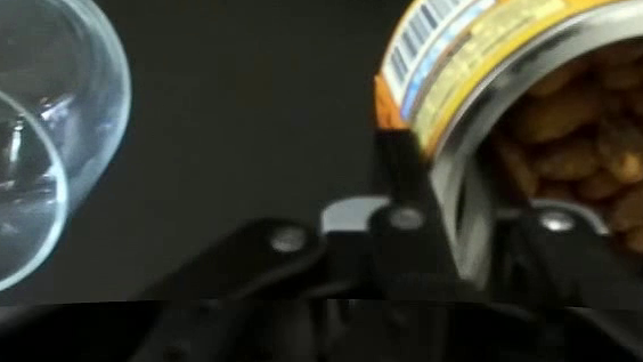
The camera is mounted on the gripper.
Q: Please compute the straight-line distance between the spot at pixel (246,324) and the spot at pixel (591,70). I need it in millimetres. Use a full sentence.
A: The 3D distance between the spot at pixel (246,324) and the spot at pixel (591,70) comes to 101 mm.
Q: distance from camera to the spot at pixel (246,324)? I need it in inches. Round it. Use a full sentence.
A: The estimated depth of the spot at pixel (246,324) from the camera is 4 in.
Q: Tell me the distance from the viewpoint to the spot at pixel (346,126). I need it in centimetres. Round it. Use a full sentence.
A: The spot at pixel (346,126) sits 34 cm from the camera.
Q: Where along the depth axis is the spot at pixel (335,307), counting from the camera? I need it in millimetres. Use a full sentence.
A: The spot at pixel (335,307) is at a depth of 109 mm.
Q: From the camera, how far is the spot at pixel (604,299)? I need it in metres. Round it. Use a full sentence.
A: Seen from the camera, the spot at pixel (604,299) lies at a depth of 0.11 m.
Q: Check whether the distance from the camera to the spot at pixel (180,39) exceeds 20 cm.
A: Yes
